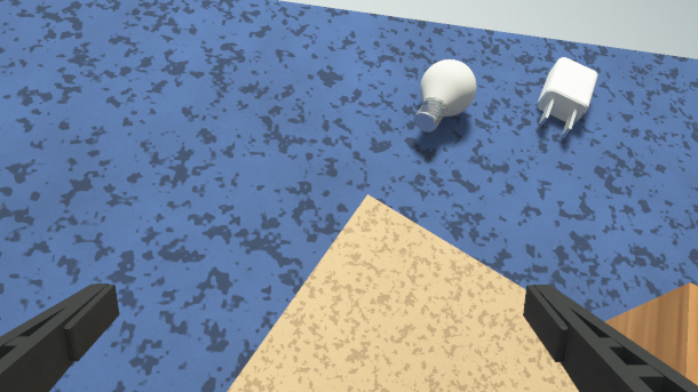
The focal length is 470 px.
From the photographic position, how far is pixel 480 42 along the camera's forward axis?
28.0 centimetres

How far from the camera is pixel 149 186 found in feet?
0.643

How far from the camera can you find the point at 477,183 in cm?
22.5

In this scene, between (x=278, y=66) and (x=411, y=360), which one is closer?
(x=411, y=360)

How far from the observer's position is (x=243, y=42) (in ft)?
0.812

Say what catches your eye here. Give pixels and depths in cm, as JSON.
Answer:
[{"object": "cube", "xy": [676, 332], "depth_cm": 15.3}, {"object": "charger", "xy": [566, 93], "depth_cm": 24.5}, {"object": "bulb", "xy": [444, 93], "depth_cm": 22.2}]

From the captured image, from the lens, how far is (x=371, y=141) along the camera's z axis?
0.748ft

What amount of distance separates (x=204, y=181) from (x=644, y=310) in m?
0.180

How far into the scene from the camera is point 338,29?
0.871 feet

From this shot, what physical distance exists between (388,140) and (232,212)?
0.083 meters

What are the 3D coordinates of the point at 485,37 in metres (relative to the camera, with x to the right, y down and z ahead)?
(0.082, -0.095, 0.283)

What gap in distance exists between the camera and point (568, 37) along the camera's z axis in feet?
4.341

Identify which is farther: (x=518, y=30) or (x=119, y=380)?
(x=518, y=30)

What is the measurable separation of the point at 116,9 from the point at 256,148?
0.368 ft

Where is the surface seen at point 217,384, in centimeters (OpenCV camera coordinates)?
(-4.5, 6.5, 16.2)

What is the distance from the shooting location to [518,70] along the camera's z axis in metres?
0.273

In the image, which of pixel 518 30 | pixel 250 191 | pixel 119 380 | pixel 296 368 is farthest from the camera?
pixel 518 30

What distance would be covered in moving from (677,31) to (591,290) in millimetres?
1602
